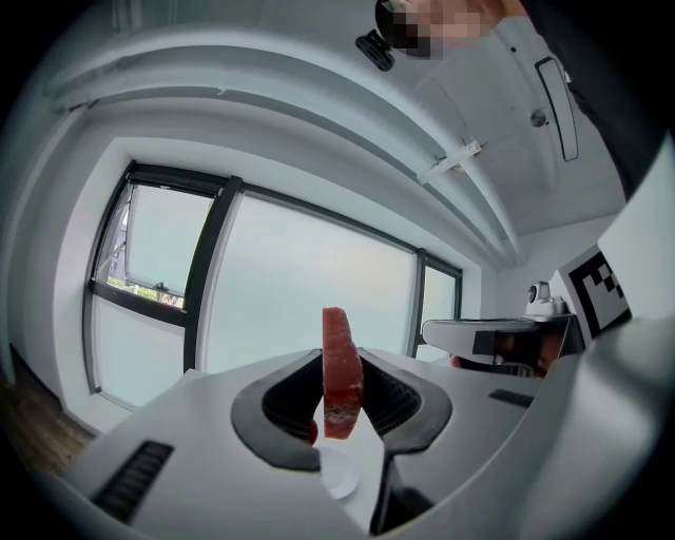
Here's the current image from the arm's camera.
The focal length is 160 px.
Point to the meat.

339,372

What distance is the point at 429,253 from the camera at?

From where the picture was taken, the point at 429,253 is about 151.6 cm away.

